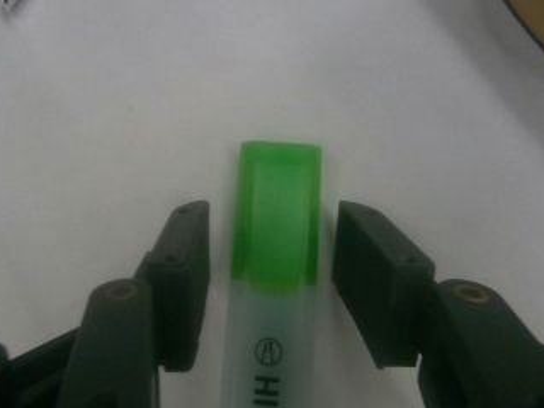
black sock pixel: Not in this picture
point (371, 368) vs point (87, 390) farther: point (371, 368)
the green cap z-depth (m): 0.104
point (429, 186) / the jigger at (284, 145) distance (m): Not found
